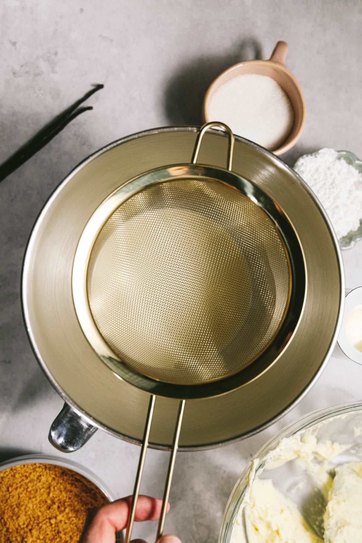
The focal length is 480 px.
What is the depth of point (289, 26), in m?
0.465
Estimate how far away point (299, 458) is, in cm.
44.4
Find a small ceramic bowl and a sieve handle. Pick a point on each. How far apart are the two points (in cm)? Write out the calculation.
Small ceramic bowl: at (281, 79), depth ≈ 42.6 cm
Sieve handle: at (171, 469), depth ≈ 28.3 cm
Difference in the image plane ≈ 29.9 cm
Depth difference = 42.6 - 28.3 = 14.3 cm
Total distance = √(difference in the image plane² + depth difference²) = √(29.9² + 14.3²) = 33.1 cm
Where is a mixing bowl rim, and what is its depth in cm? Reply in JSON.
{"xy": [53, 198], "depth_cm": 31.6}
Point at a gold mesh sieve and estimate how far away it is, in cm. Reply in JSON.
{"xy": [188, 282], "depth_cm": 33.6}
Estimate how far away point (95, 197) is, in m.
0.345
